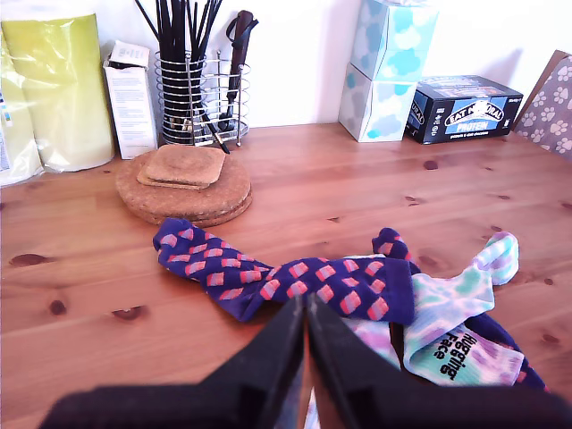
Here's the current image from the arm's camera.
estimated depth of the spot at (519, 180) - 0.73 meters
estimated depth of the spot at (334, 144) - 0.79 meters
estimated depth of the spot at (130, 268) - 0.46 meters
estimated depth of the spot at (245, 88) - 0.76 meters
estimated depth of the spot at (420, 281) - 0.43 meters
